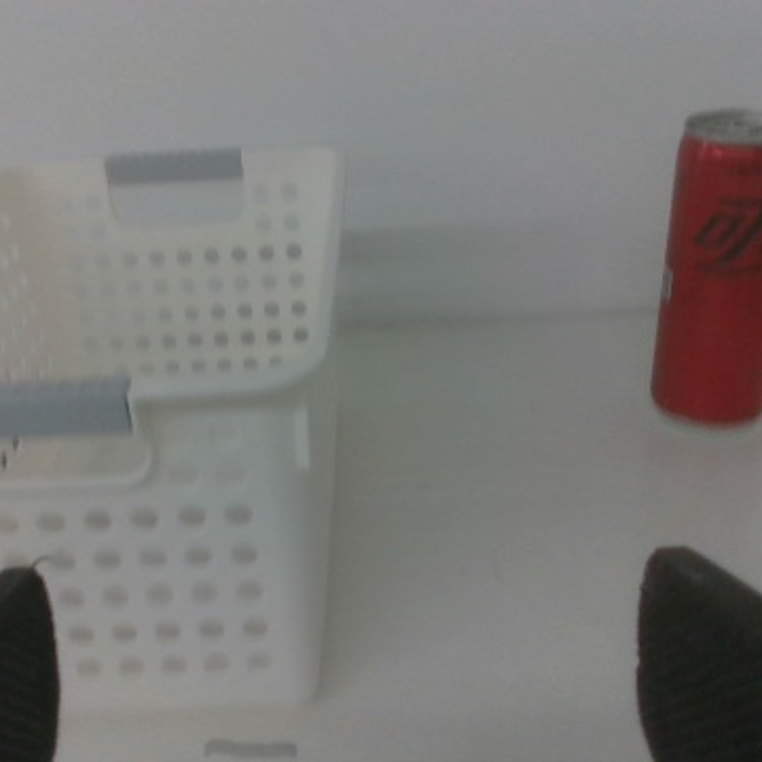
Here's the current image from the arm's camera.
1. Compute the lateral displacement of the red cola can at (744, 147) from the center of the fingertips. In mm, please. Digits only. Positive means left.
-179
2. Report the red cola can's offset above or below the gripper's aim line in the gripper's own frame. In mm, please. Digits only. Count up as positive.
19
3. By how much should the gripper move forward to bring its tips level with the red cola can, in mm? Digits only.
321
